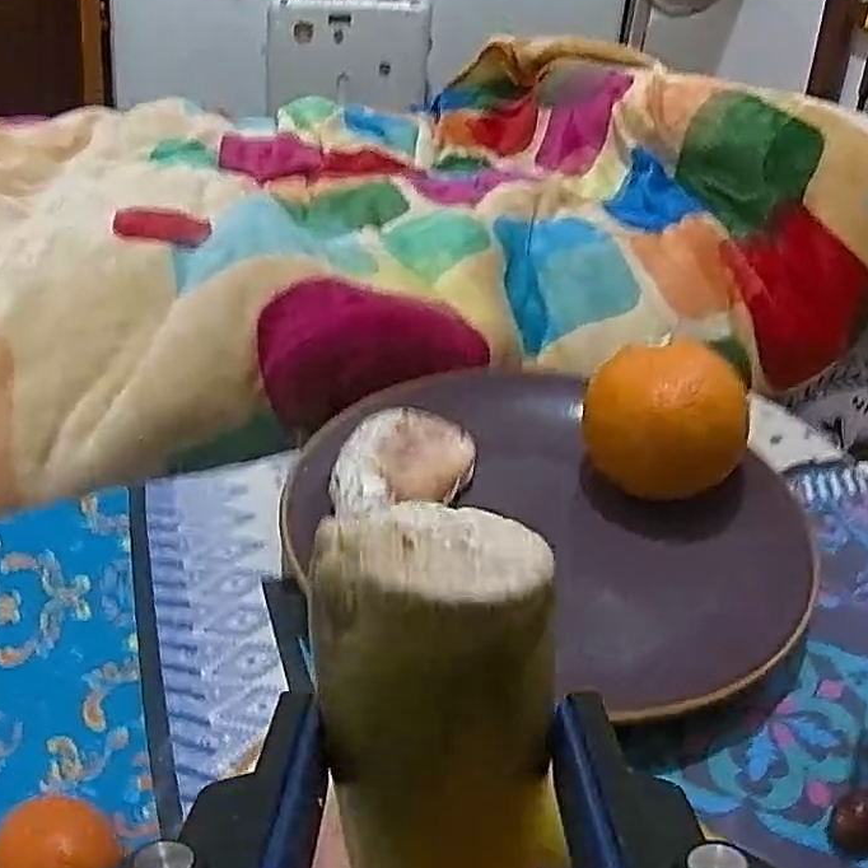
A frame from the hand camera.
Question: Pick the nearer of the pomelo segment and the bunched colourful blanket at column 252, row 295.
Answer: The pomelo segment

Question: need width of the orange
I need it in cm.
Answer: Approximately 6.6 cm

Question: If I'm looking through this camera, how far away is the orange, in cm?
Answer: Approximately 27.5 cm

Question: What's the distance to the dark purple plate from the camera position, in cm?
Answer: Approximately 27.2 cm

